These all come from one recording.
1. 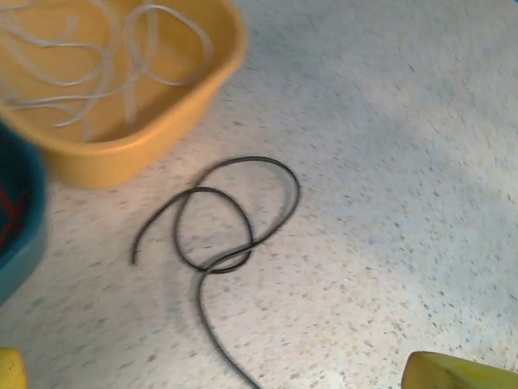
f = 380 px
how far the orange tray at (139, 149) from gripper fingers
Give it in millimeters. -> 140
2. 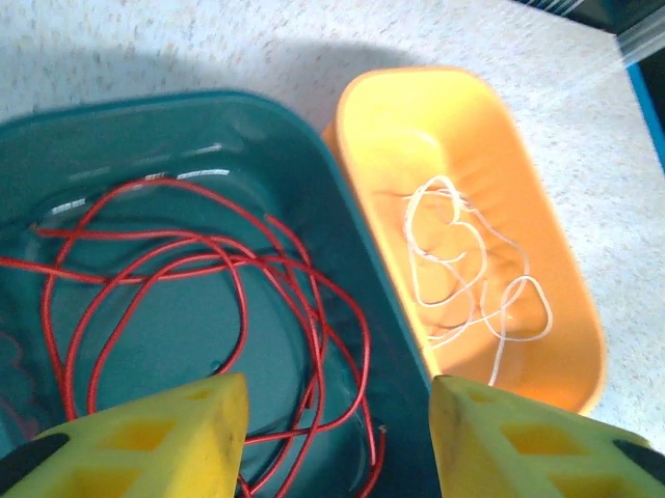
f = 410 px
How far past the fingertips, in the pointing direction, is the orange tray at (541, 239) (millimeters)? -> 206
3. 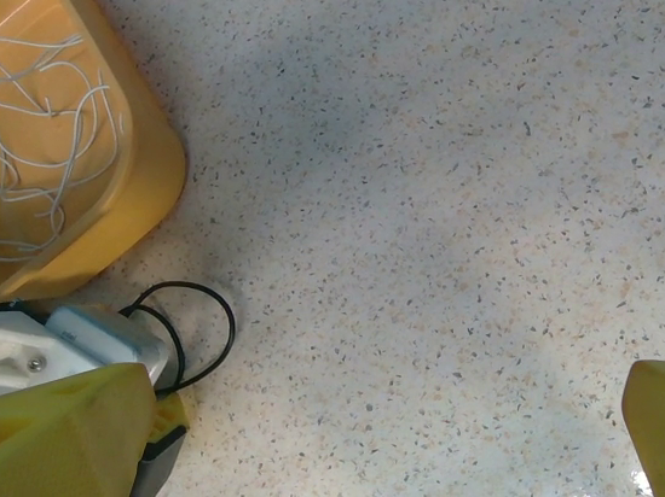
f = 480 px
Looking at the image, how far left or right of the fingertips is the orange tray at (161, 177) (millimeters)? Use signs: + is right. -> -126
